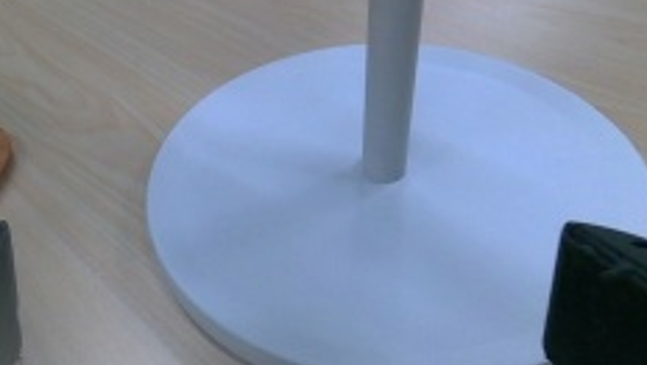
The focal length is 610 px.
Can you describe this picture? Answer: A close view shows a round white base with an upright pole rising from it on a wood-grain surface, with dark gripper fingers at the edges.
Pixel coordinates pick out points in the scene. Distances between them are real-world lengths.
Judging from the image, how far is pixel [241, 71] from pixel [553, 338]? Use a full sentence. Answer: The actual distance between pixel [241, 71] and pixel [553, 338] is close to 28 cm.
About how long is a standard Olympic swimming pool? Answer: An Olympic swimming pool is 50 metres long.
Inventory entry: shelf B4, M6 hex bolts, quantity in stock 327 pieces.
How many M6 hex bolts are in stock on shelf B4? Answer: 327 pieces
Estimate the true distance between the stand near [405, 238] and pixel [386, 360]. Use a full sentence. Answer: The stand near [405, 238] and pixel [386, 360] are 6 cm apart.
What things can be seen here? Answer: There is a round white base with a pole, a wood-grain surface, part of an orange-brown object at the left edge, and dark gripper fingers.
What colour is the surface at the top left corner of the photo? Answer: It is a light brown, wood-like colour.
